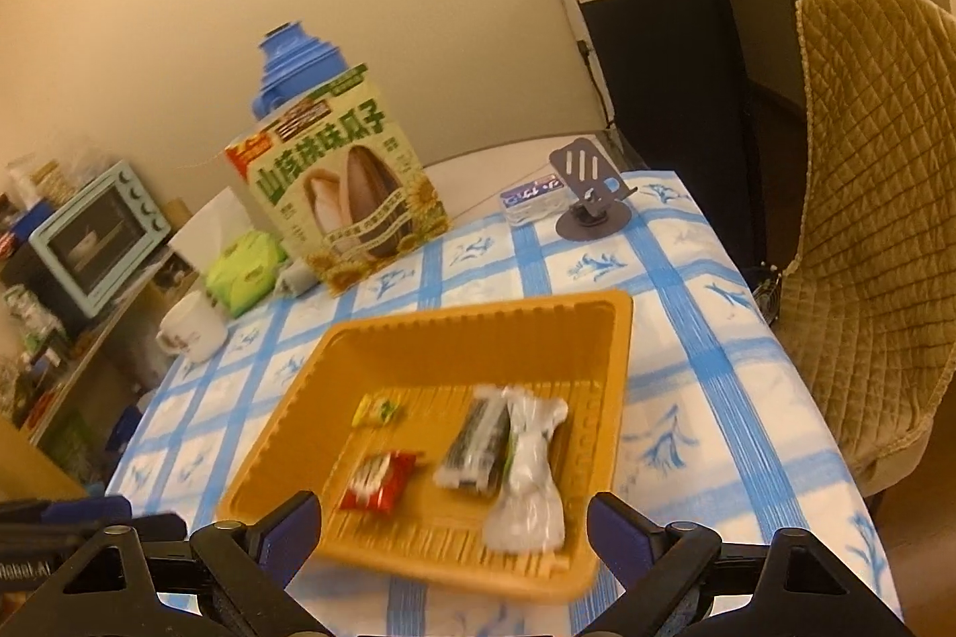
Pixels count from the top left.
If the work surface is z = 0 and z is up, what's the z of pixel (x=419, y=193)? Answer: About 67 mm.
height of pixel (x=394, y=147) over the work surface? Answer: About 139 mm.
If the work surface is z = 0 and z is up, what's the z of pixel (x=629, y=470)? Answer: About 0 mm.
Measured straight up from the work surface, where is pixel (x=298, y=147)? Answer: About 199 mm.
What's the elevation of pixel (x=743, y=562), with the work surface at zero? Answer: About 184 mm.
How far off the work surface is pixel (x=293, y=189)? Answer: About 157 mm.
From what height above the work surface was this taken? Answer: About 277 mm.
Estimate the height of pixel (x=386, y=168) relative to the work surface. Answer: About 120 mm.
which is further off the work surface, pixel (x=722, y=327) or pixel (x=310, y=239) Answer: Pixel (x=310, y=239).
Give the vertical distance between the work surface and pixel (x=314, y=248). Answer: About 77 mm.
